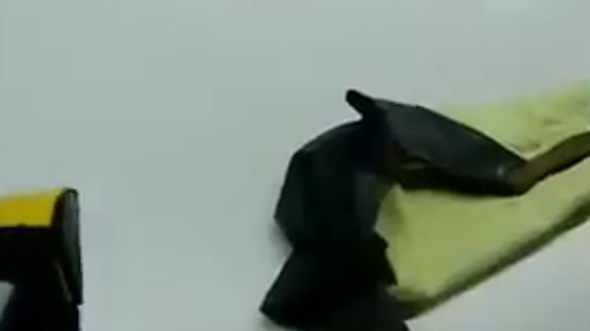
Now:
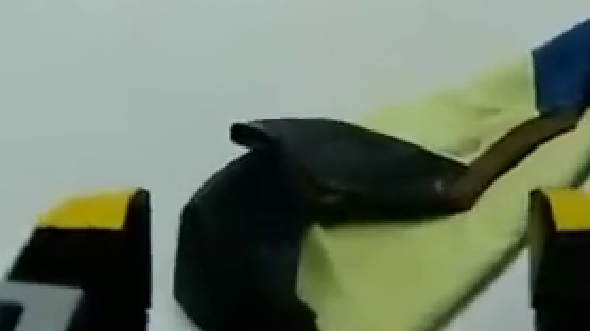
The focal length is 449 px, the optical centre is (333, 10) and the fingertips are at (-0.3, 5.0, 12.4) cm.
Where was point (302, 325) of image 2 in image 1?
[375, 252]
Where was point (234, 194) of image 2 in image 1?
[343, 146]
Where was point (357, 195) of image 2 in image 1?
[435, 167]
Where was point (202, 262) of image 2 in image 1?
[306, 193]
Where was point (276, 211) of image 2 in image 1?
[370, 166]
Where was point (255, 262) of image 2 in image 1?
[350, 193]
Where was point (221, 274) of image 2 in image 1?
[322, 203]
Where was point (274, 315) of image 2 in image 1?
[357, 240]
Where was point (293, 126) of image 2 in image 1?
[392, 107]
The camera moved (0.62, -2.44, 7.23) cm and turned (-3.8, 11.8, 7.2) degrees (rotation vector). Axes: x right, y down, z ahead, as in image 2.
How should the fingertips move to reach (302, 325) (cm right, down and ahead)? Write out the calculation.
Match in image 1: (375, 252)
Lens distortion: too large to triangulate
Depth by eye ≈ 16.9 cm
Right of the camera ≈ -1.4 cm
Down from the camera ≈ 14.5 cm
Offset = (right, down, depth) − fingertips = (-1.4, 14.5, 16.9) − (-0.3, 5.0, 12.4) = (-1.1, 9.5, 4.5) cm
Would closing now pinch that exact spot? no
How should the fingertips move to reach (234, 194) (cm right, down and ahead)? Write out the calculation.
Match in image 1: (343, 146)
Lens distortion: too large to triangulate
Depth by eye ≈ 21.2 cm
Right of the camera ≈ -5.1 cm
Down from the camera ≈ 9.4 cm
Offset = (right, down, depth) − fingertips = (-5.1, 9.4, 21.2) − (-0.3, 5.0, 12.4) = (-4.8, 4.4, 8.8) cm
Would closing now pinch that exact spot? no
